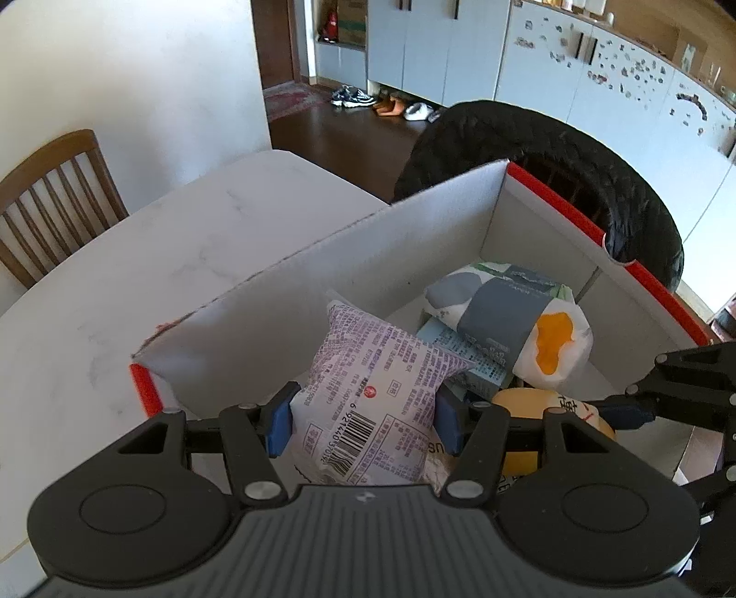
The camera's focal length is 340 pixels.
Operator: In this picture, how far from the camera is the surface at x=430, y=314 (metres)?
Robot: 0.235 metres
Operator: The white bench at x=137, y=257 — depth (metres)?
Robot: 0.321 metres
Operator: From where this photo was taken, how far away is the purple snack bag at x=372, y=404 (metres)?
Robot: 0.124 metres
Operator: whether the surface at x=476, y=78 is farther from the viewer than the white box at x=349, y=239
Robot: Yes
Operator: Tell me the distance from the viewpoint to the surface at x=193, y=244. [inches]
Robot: 13.0 inches
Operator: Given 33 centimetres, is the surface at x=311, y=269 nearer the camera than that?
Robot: Yes
